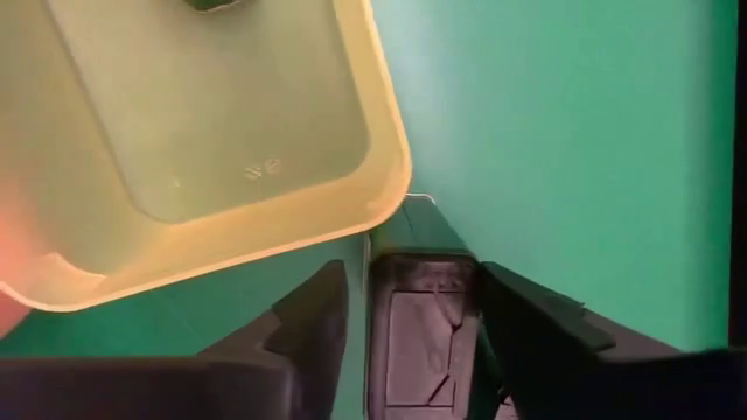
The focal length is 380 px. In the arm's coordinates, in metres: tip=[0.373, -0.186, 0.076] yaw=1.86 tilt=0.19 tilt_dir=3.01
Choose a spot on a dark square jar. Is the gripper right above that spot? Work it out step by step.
Dark square jar: at (421, 330)
Spot straight below the gripper: (415, 276)
Offset right in the image ≈ 0.001 m
Offset up in the image ≈ -0.013 m
Image right, in the arm's axes = (cos(yaw), sin(yaw)) = (cos(1.86), sin(1.86)) = (-0.285, 0.958)
Image up, in the arm's axes = (-sin(yaw), cos(yaw)) = (-0.958, -0.285)
Move = offset right * image right + offset up * image up = 0.001 * (-0.285, 0.958) + (-0.013) * (-0.958, -0.285) = (0.012, 0.005) m
Goal = tip + move = (0.373, -0.186) + (0.012, 0.005) = (0.385, -0.181) m
Length of the move = sqrt(0.012^2 + 0.005^2) = 0.013 m
Lined up (within 0.02 m)? 0.013 < 0.02, so yes
